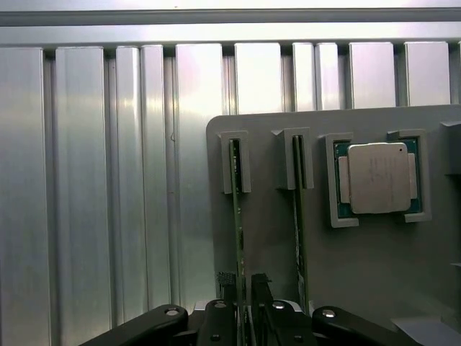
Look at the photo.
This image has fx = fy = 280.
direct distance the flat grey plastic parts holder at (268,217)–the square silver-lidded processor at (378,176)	2.8 inches
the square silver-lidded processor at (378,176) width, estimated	1.5 inches
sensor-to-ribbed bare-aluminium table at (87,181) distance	7.3 inches
